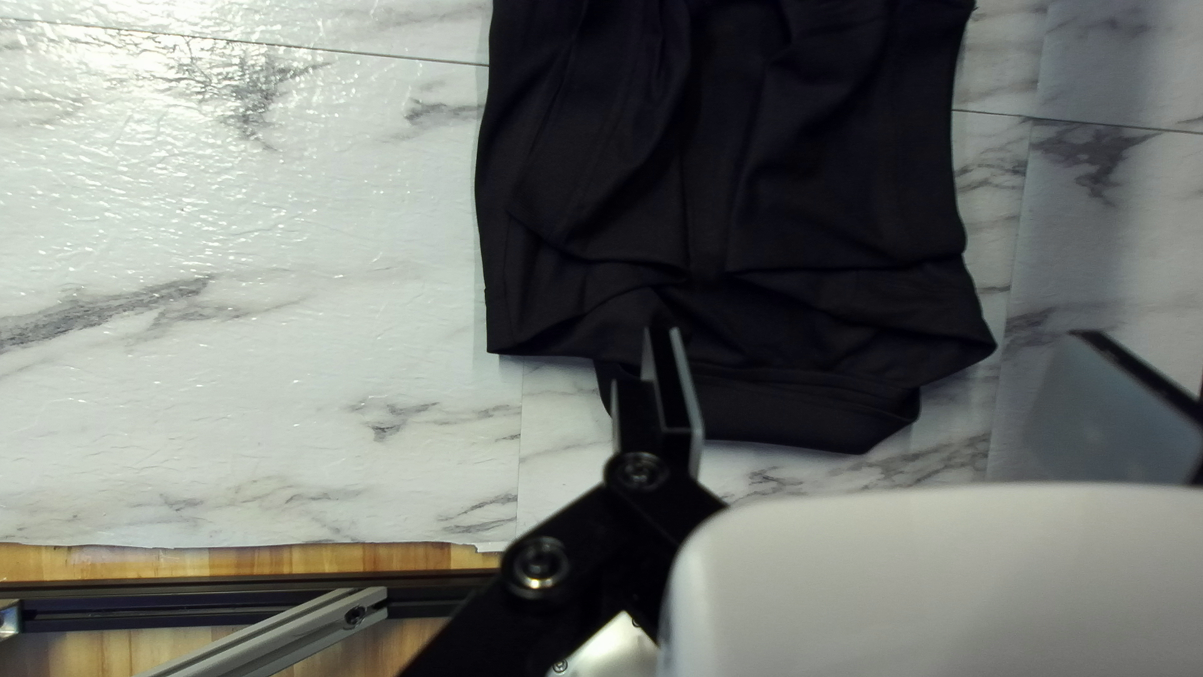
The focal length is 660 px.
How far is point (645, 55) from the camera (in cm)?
35.1
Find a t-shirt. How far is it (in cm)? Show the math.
Position in the image: (801, 213)
Edge pixels: (478, 225), (962, 225)
Apparent span = 962 − 478 = 484 px
True span ≈ 27.7 cm
Distance from the camera = focal length × true span / apparent span = 660 × 27.7 / 484 = 37.8 cm
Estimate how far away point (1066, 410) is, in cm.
13.9
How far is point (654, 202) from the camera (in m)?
0.376
